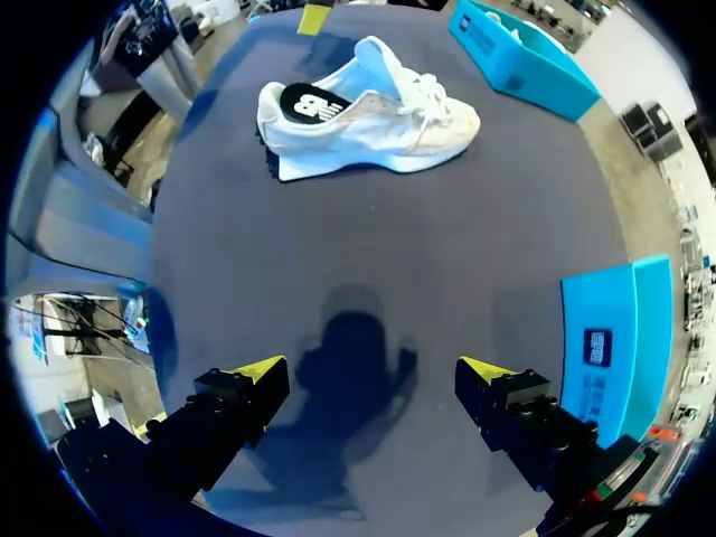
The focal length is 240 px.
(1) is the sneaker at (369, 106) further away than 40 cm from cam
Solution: no
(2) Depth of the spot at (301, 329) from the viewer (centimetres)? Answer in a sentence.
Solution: Looking through the camera, the spot at (301, 329) is about 25.1 cm away.
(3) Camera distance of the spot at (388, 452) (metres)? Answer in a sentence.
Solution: Measured from the camera, the spot at (388, 452) is 0.236 m away.
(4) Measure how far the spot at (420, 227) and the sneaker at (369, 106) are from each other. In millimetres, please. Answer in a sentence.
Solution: Measured in 3D, the distance from the spot at (420, 227) to the sneaker at (369, 106) is 152 mm.
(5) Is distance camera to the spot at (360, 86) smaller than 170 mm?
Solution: no
